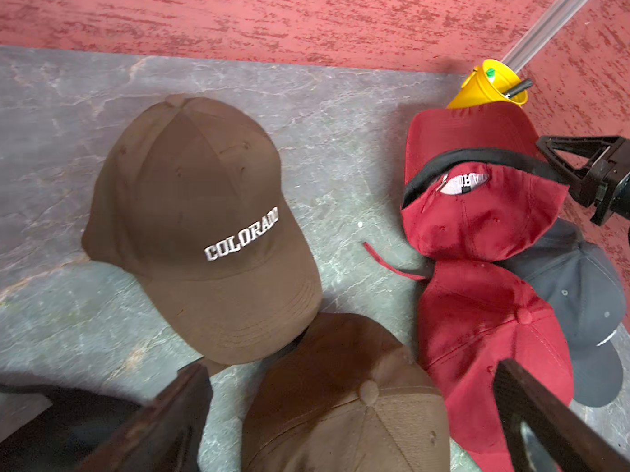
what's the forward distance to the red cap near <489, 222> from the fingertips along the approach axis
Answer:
30.7 cm more.
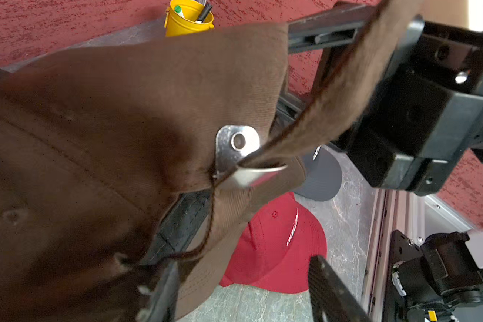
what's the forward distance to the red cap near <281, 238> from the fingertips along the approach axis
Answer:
17.3 cm more.
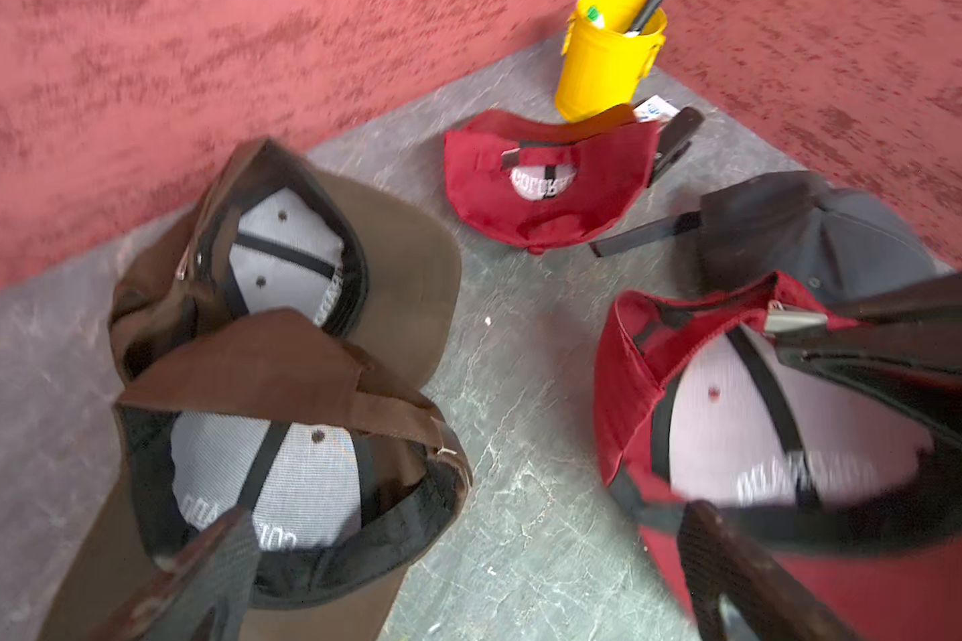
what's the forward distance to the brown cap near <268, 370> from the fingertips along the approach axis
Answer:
11.9 cm more.
